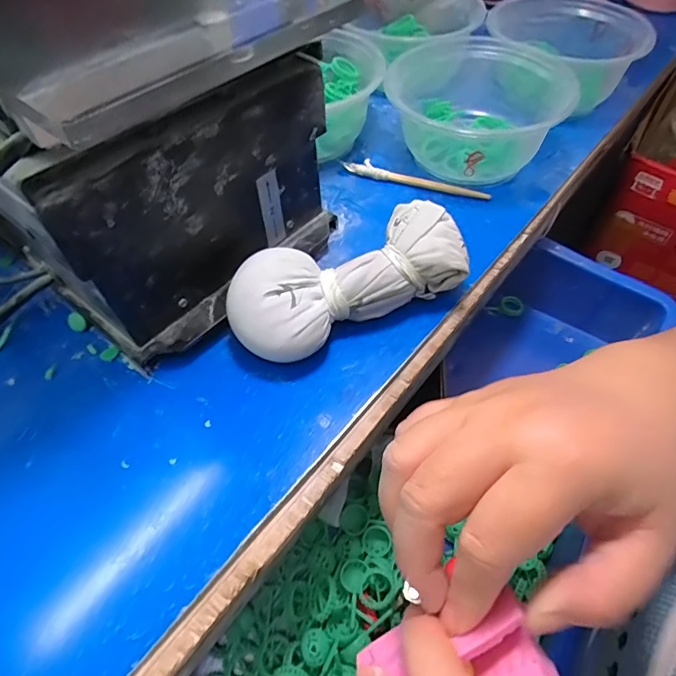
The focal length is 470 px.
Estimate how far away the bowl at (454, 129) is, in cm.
36.8
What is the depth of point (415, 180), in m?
0.356
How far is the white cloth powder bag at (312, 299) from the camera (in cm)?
27.3
